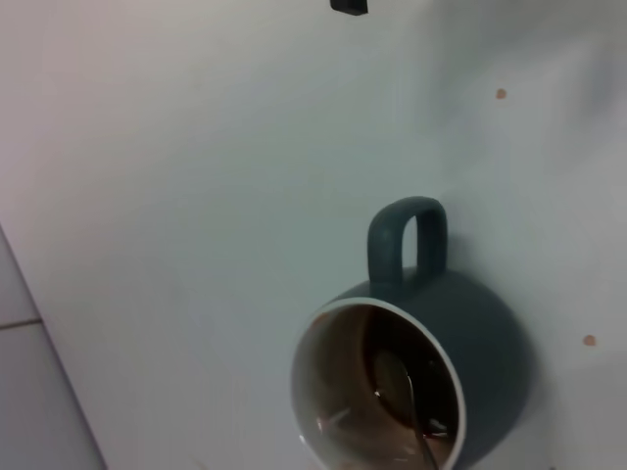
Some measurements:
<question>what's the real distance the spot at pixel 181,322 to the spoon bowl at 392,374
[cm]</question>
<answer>Approx. 16.7 cm</answer>
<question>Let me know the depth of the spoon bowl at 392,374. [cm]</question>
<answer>Approx. 31.1 cm</answer>
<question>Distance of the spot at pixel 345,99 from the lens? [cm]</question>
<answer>Approx. 33.4 cm</answer>
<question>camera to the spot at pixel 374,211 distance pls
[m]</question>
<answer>Approx. 0.328 m</answer>
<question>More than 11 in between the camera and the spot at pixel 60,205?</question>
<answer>Yes</answer>
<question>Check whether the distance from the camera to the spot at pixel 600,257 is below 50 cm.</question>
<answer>Yes</answer>
